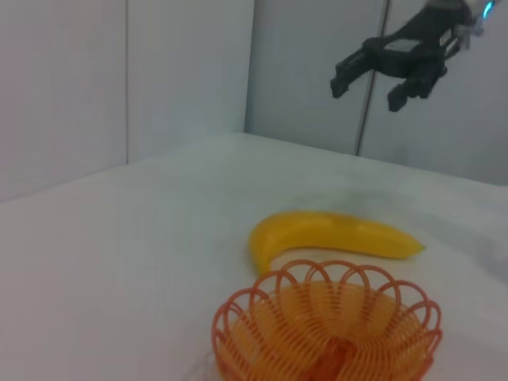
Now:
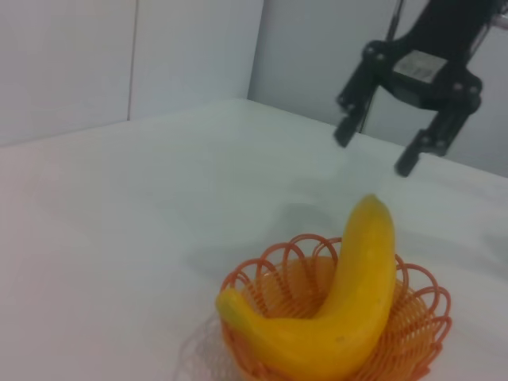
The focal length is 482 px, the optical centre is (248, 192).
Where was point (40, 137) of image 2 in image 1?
[42, 188]
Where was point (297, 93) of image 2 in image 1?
[291, 121]
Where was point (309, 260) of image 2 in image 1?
[302, 286]
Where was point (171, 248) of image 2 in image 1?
[171, 285]
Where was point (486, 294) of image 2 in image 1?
[487, 305]
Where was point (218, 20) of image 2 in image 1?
[207, 60]
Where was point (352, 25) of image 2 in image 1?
[337, 51]
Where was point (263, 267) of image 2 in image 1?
[256, 295]
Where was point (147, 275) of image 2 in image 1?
[147, 314]
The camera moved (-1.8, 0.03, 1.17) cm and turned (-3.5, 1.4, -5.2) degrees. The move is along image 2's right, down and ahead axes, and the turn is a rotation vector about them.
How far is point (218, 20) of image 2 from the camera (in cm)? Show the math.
Same point in image 1: (207, 60)
Lens distortion: small
Without the rotation = (207, 60) rotated by (3.5, -1.4, 5.2) degrees = (208, 24)
Parallax in x = 208 - 218 = -10 px
Pixels from centre = 208 - 248 = -40 px
Depth = (focal length * move right - pixels from centre * move ahead) / parallax = (482 * (-1.8) - (-40) * 1.17) / (-10) = (-867.6 - (-46.8)) / (-10) = -820.8 / (-10) = 82.1 cm
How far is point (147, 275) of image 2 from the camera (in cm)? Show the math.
Same point in image 1: (147, 314)
Lens distortion: small
Without the rotation = (147, 314) rotated by (3.5, -1.4, 5.2) degrees = (127, 274)
Parallax in x = 127 - 147 = -20 px
Pixels from centre = 127 - 248 = -121 px
Depth = (focal length * move right - pixels from centre * move ahead) / parallax = (482 * (-1.8) - (-121) * 1.17) / (-20) = (-867.6 - (-141.57)) / (-20) = -726.03 / (-20) = 36.3 cm
